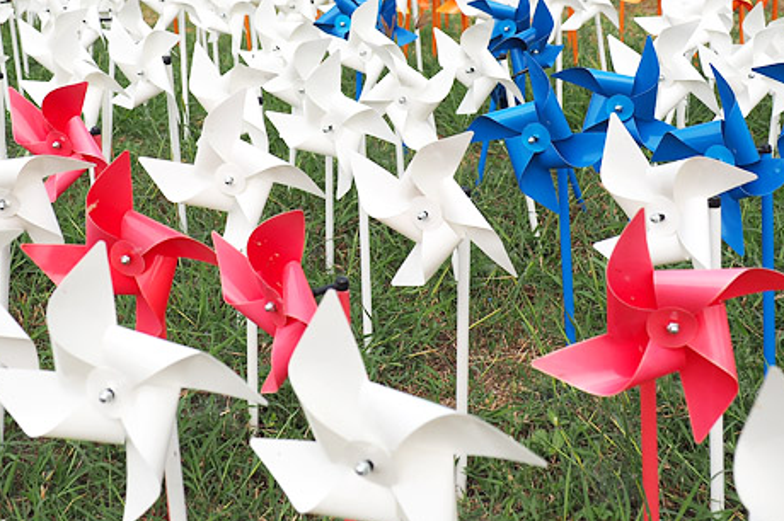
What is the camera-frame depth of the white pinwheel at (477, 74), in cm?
286.9
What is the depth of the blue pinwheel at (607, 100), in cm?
230.1
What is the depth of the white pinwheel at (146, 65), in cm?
315.4
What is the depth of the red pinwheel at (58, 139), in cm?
222.3
